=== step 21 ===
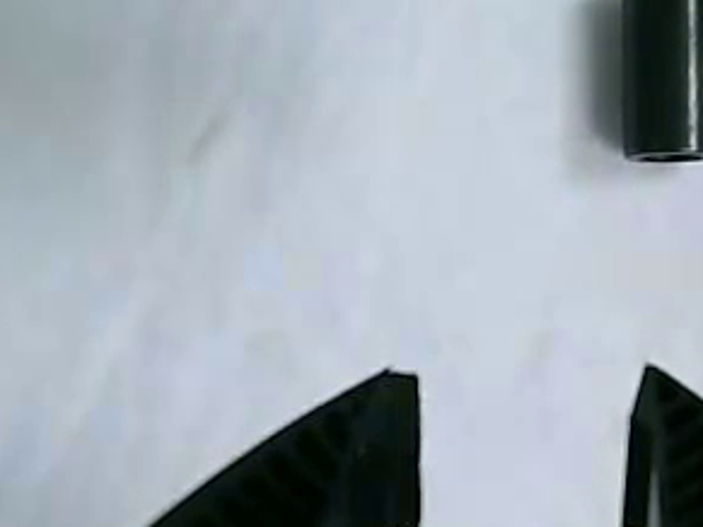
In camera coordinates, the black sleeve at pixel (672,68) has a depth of 20 cm.
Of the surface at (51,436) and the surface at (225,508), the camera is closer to the surface at (225,508).
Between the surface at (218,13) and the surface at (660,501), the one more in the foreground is the surface at (660,501).
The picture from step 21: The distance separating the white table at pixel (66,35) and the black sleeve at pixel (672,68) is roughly 12 cm.
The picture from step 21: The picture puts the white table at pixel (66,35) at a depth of 22 cm.
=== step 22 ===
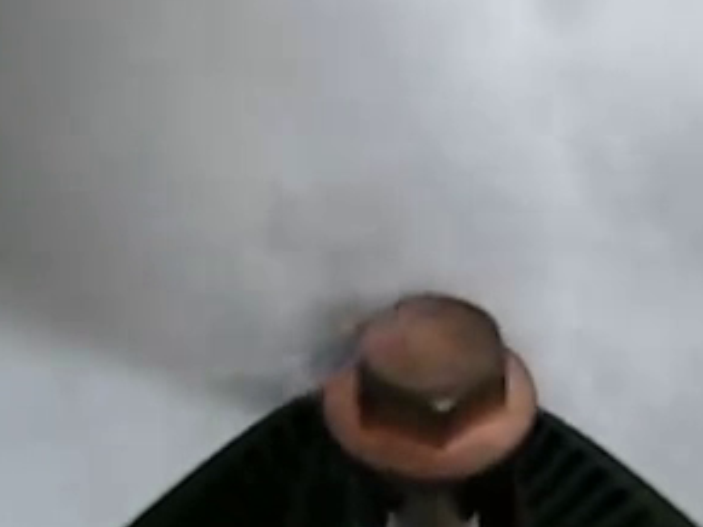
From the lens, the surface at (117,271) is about 14 cm away.
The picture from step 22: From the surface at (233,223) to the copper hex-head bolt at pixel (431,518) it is 4 cm.
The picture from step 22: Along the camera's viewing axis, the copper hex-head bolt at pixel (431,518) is 12 cm out.
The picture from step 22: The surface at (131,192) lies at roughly 13 cm from the camera.
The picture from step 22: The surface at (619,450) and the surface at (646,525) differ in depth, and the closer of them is the surface at (646,525).
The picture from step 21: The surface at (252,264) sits 22 cm from the camera.
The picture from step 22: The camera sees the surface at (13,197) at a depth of 13 cm.
